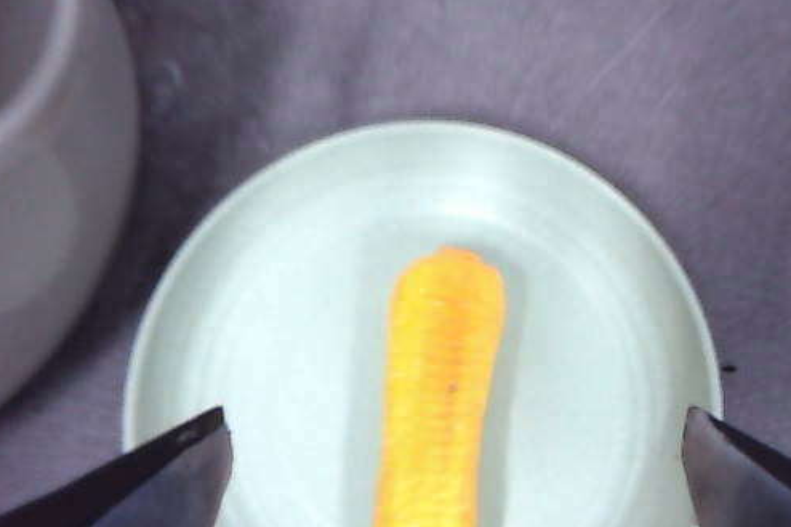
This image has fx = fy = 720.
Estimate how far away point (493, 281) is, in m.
0.243
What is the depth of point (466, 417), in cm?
22.7
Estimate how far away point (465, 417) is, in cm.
22.7
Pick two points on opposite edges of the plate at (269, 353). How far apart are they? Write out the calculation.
Real size ≈ 19.9 cm
Edge pixels: (125, 396), (721, 396)
Size in pixels = 721 - 125 = 596 px
